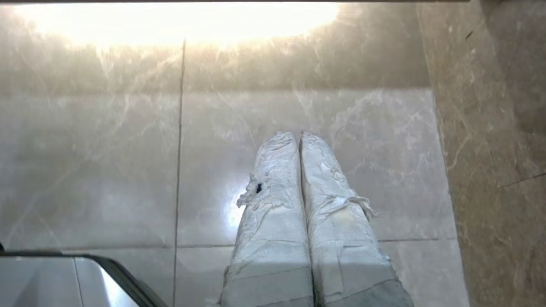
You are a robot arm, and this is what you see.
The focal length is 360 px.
> How far is the spot at [175, 252] from where the picture was taken, in inches?
28.3 in
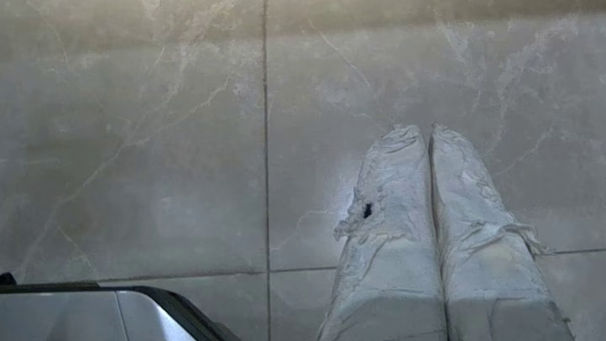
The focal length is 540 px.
> How far is the spot at [217, 166] from where the picture was taken, in inches?
31.5 in
